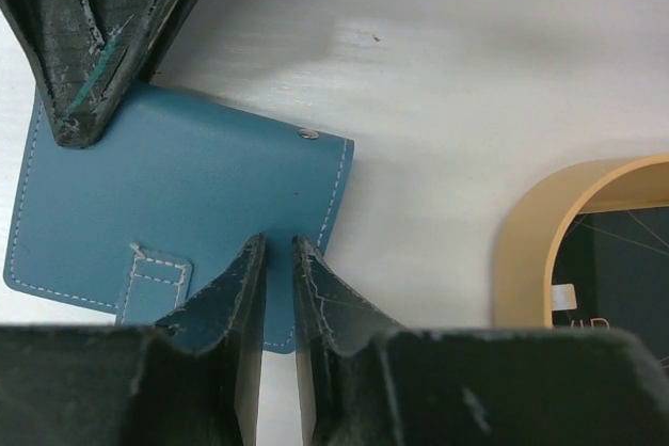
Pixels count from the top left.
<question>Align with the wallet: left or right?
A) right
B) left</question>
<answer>B</answer>
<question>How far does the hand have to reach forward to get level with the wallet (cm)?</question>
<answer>0.9 cm.</answer>
